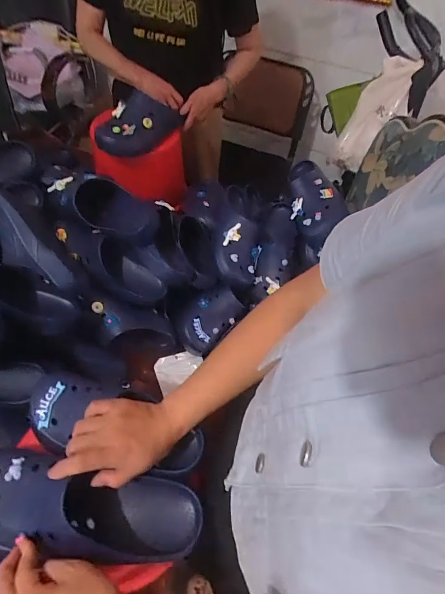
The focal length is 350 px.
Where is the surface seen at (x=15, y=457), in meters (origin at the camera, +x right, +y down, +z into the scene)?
(-0.261, 0.202, 0.443)

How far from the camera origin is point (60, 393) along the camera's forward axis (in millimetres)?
500

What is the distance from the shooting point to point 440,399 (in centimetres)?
17.3

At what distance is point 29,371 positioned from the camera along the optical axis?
26.42 inches

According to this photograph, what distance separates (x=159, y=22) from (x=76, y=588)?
1.110 metres

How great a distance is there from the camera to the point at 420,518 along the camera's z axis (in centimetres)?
16.0

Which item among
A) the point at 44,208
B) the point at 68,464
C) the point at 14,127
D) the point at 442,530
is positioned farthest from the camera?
the point at 14,127

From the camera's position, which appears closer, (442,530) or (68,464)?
(442,530)

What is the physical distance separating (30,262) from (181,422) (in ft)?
1.499

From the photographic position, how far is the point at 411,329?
0.647ft

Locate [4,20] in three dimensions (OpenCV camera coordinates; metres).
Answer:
(-1.093, -1.386, 1.763)

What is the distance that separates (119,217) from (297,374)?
0.598 meters

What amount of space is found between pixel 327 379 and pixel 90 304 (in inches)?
25.05

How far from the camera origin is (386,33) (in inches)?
47.01

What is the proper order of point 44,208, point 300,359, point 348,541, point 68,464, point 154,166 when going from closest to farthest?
point 348,541
point 300,359
point 68,464
point 44,208
point 154,166

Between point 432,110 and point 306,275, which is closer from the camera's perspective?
point 306,275

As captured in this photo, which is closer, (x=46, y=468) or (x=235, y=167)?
(x=46, y=468)

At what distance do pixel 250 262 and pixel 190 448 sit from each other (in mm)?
496

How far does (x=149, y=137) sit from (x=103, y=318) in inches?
20.14

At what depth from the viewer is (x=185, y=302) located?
2.977 ft

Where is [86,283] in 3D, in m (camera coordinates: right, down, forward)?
(-0.283, -0.029, 0.729)

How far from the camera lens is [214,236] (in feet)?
3.128

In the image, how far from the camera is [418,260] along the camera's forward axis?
207 millimetres
